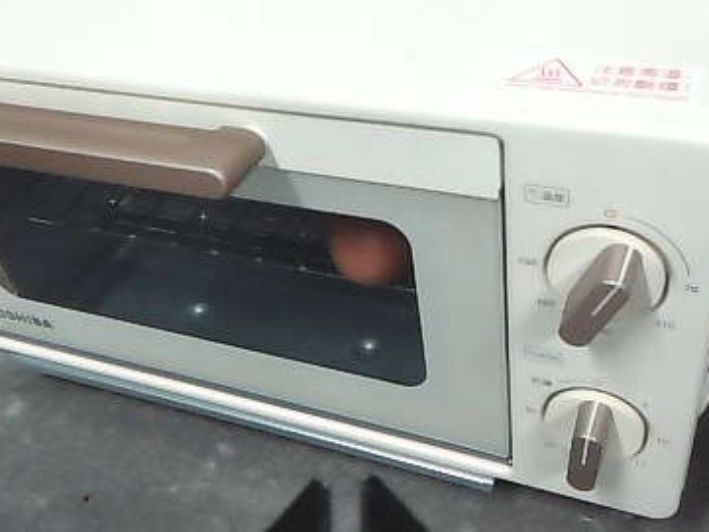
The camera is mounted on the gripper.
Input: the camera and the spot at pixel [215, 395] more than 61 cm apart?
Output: No
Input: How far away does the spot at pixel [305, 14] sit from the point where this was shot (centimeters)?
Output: 31.7 cm
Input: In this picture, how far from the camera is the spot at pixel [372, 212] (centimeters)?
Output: 29.8 cm
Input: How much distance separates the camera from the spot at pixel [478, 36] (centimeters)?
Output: 28.9 cm
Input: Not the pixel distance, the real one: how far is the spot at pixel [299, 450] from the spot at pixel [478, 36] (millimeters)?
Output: 224 mm
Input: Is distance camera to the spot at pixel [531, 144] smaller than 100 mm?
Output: No
